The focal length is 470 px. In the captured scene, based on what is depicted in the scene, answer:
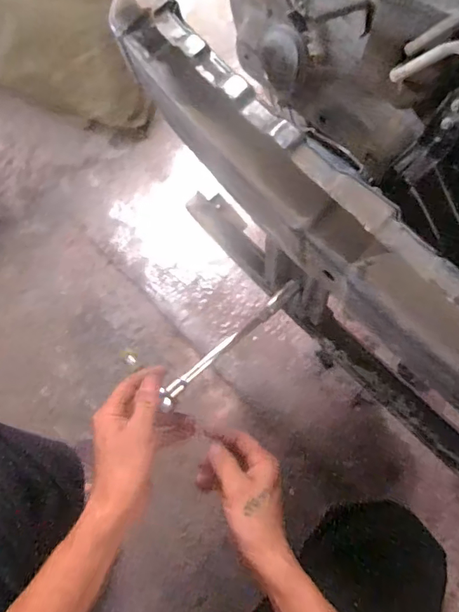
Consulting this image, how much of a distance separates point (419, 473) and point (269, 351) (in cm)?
34.8

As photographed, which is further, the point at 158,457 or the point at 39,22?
the point at 39,22

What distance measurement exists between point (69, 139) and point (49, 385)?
0.635 m

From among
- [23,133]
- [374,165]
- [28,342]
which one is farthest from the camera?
[23,133]

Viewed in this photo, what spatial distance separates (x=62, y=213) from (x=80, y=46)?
0.382 meters

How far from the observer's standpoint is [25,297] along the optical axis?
1.028 metres

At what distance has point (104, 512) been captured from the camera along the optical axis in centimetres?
43.0

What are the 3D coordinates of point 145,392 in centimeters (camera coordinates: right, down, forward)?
(-8.5, 8.7, 48.2)

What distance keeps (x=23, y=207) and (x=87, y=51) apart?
1.289ft

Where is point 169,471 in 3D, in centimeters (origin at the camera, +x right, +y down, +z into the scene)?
(-10.8, 29.8, 86.4)

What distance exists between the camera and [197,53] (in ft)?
1.307

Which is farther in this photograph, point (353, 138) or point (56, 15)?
point (56, 15)

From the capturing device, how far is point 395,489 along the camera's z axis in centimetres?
82.4

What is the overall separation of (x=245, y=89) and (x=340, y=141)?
0.571 feet

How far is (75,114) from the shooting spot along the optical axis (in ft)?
3.998

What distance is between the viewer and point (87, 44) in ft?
3.506

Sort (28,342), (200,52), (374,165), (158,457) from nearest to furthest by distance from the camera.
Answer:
1. (200,52)
2. (374,165)
3. (158,457)
4. (28,342)

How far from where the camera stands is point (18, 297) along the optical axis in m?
1.029

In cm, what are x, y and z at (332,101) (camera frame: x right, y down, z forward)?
(11.2, -22.2, 50.3)

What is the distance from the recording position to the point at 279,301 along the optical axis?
21.85 inches

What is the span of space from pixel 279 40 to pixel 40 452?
527 mm

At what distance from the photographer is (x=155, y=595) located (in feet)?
2.652

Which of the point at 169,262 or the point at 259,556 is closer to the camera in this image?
the point at 259,556
